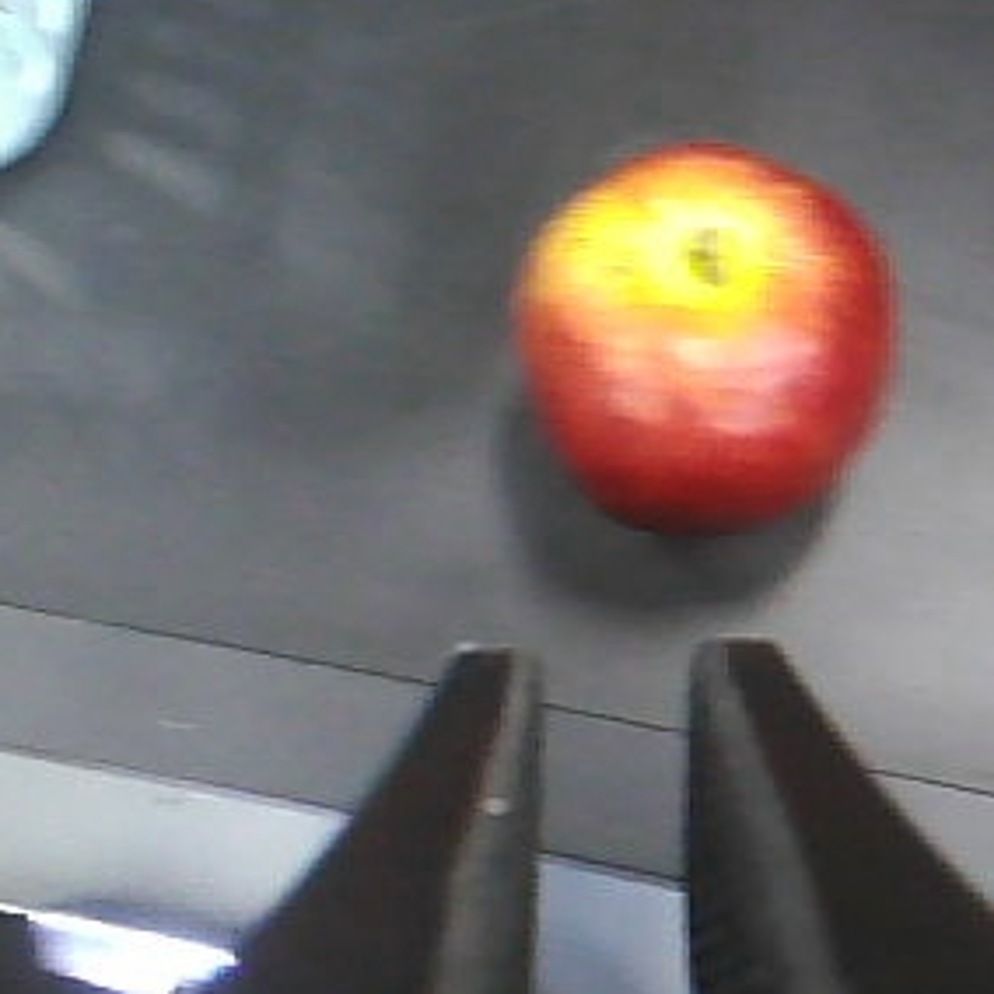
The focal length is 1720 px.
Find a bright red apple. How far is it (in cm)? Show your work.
Position in the image: (701, 309)
Endpoints: (662, 152), (762, 520)
Size in pixels = √((762 − 662)² + (520 − 152)²) = 381 px
Physical size ≈ 7.6 cm
Distance from the camera = focal length × physical size / size in pixels = 1720 × 7.6 / 381 = 34.3 cm
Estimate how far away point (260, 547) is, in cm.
40.2
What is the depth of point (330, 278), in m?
0.426
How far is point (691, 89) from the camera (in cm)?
43.6
